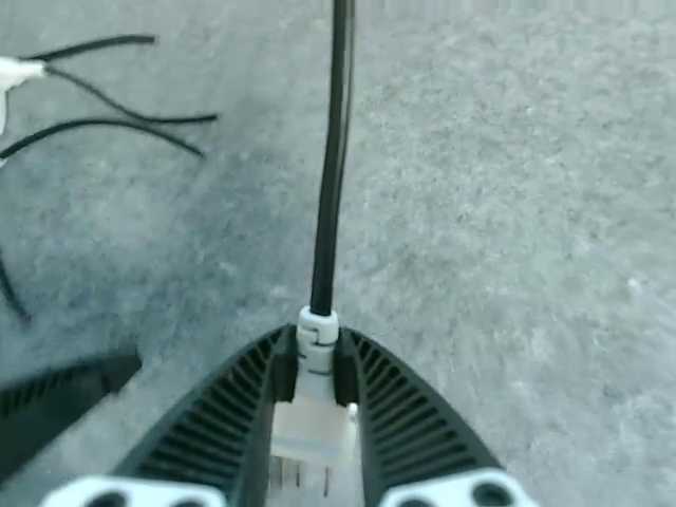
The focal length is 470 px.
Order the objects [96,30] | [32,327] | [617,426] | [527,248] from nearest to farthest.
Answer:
[617,426], [527,248], [32,327], [96,30]

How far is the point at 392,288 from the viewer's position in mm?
244

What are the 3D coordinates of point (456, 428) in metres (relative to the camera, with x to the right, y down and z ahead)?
(0.020, 0.033, 0.091)

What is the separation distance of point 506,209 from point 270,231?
12.7cm

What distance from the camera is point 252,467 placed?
0.089 meters

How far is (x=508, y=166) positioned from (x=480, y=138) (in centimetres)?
2.2

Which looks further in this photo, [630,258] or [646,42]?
[646,42]

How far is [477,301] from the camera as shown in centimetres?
23.6

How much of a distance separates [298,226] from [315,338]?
0.463ft

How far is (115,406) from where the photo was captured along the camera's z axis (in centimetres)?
25.5

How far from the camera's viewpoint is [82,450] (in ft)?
0.825

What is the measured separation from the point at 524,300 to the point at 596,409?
0.056 m

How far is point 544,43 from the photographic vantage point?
0.884ft

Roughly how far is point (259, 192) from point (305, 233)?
0.127ft

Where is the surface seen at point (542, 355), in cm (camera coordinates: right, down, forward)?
(9.0, 4.8, 22.5)

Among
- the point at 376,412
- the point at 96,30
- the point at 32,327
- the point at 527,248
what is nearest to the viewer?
the point at 376,412

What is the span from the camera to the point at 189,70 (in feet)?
0.998

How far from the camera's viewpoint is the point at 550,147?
0.833 feet

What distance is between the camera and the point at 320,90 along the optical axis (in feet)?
0.929

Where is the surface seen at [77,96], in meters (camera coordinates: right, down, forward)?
(-0.180, -0.104, 0.316)

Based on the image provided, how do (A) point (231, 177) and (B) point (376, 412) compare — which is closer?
(B) point (376, 412)

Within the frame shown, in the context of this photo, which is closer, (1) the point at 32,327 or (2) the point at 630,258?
(2) the point at 630,258

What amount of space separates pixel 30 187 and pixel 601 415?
0.348 meters
